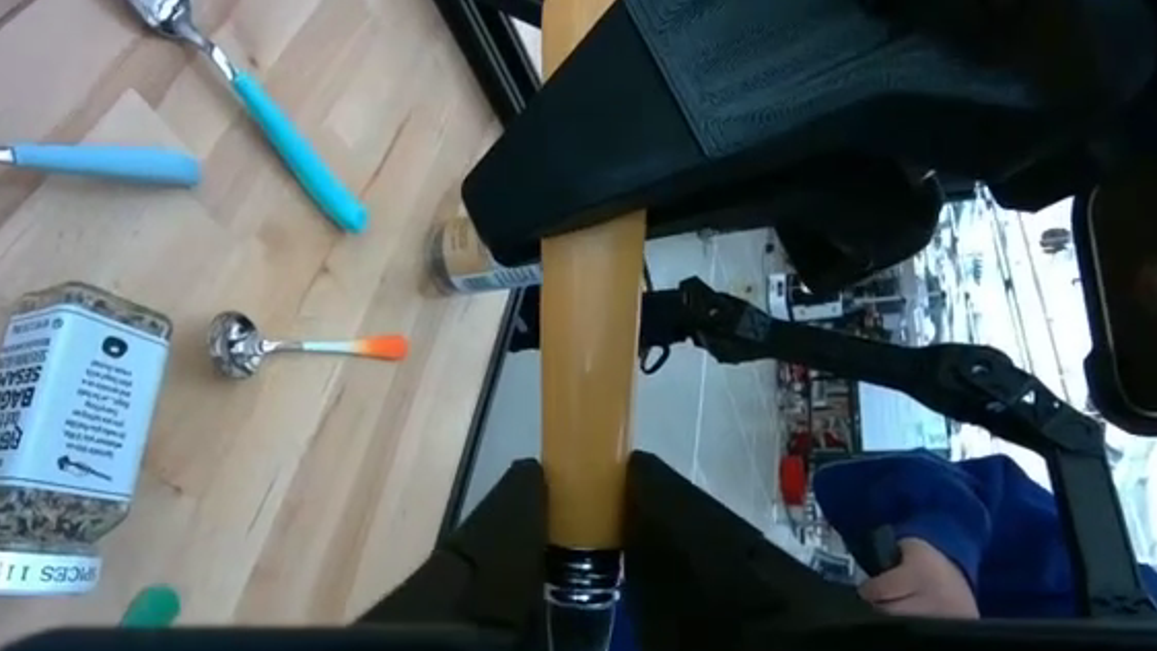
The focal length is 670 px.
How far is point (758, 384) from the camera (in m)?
5.457
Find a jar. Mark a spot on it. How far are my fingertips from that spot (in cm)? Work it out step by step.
Where the fingertips would meet: pixel (578, 483), depth ~ 11.0 cm
Jar: pixel (60, 433), depth ~ 22.5 cm
Ahead = object depth - fingertip depth = 22.5 - 11.0 = 11.5 cm
Right of the fingertips ~ -16.6 cm
Down from the fingertips ~ 0.4 cm
Total distance = sqrt(ahead**2 + right**2 + down**2) = sqrt(11.5**2 + (-16.6)**2 + 0.4**2) = 20.2 cm
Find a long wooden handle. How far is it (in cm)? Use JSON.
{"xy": [595, 256], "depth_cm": 10.2}
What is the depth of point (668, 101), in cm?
9.2
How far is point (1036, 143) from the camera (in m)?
0.080
